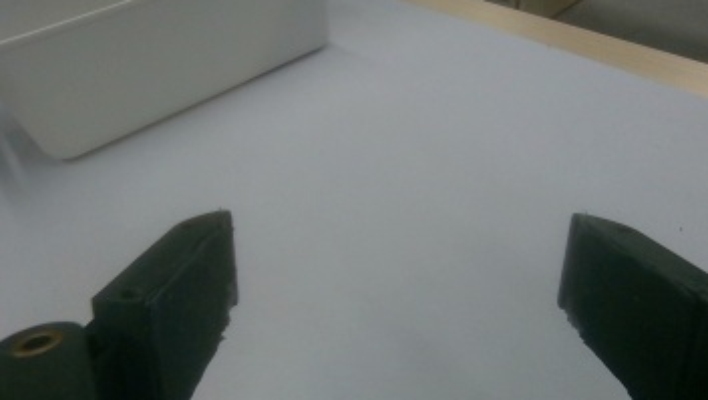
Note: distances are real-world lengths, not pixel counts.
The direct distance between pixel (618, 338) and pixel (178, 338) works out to 0.078 m.
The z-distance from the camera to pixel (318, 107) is 0.354 m.
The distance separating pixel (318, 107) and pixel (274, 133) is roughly 0.045 m.
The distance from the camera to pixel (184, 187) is 0.300 m.
